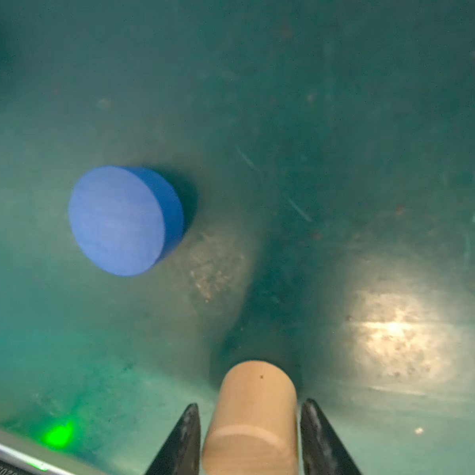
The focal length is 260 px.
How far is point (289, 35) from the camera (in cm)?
6.7
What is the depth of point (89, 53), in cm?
7.6
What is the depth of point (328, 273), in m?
0.085
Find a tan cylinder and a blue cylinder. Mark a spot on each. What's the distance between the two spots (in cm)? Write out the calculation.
Tan cylinder: pixel (252, 436), depth: about 7.6 cm
Blue cylinder: pixel (125, 208), depth: about 7.3 cm
Difference in the image plane: about 6.9 cm
Depth difference = 7.6 - 7.3 = 0.3 cm
Total distance = sqrt(difference in the image plane^2 + depth difference^2) = sqrt(6.9^2 + 0.3^2) = 6.9 cm
